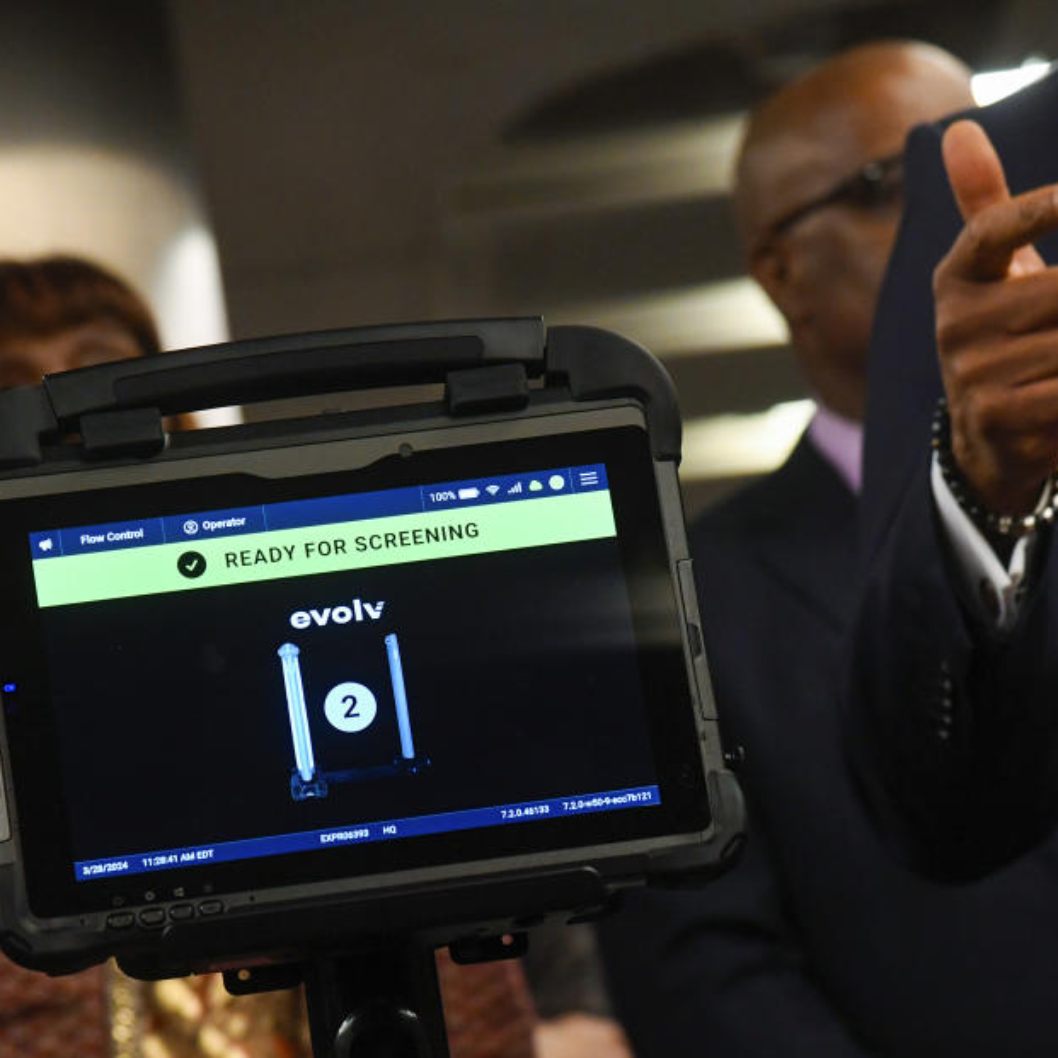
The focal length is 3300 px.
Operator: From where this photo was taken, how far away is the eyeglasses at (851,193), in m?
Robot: It's about 2.488m away.
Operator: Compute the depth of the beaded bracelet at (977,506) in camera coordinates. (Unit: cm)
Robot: Roughly 149.9cm from the viewpoint.
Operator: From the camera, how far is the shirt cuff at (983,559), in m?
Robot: Roughly 1.514m.
